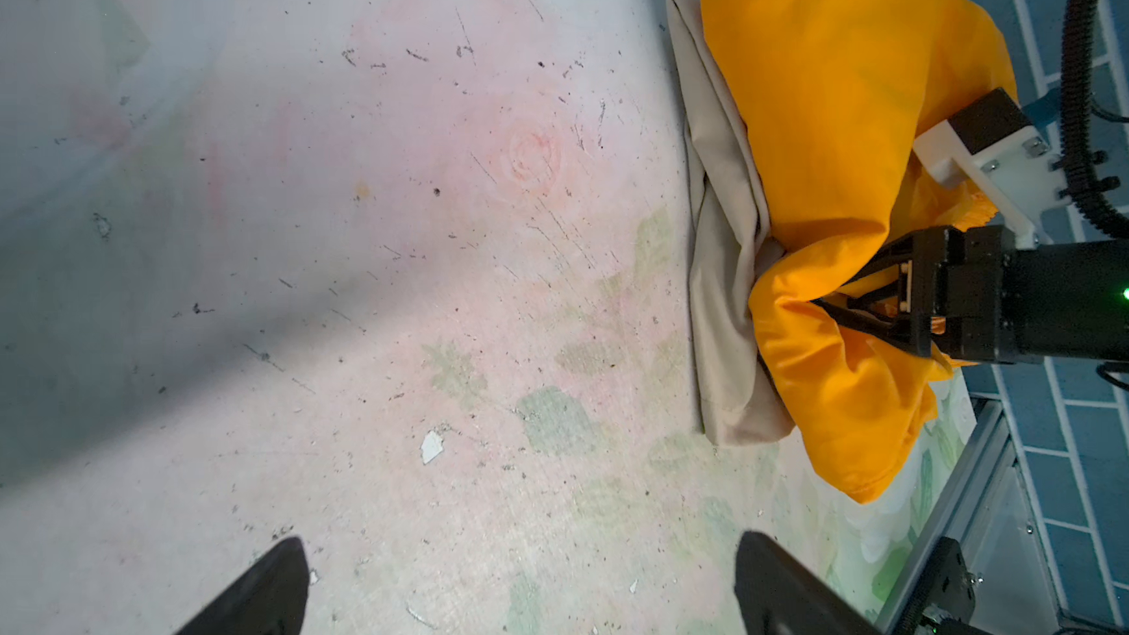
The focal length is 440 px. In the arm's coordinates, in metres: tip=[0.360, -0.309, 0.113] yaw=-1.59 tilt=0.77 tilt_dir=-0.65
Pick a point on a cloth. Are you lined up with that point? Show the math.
Cloth: pixel (746, 415)
Where the gripper would land, going straight down: (394, 458)
Gap right in the image ≈ 0.226 m
Gap up in the image ≈ 0.001 m
Image right, in the arm's axes = (cos(yaw), sin(yaw)) = (cos(-1.59), sin(-1.59)) = (-0.019, -1.000)
Image up, in the arm's axes = (-sin(yaw), cos(yaw)) = (1.000, -0.019)
Move = gap right × image right + gap up × image up = 0.226 × (-0.019, -1.000) + 0.001 × (1.000, -0.019) = (-0.003, -0.226) m
New position = tip + move = (0.360, -0.309) + (-0.003, -0.226) = (0.357, -0.535) m
Length of the move = √((-0.003)² + (-0.226)²) = 0.226 m
Lined up (within 0.02 m)? 0.226 ≥ 0.02, so no
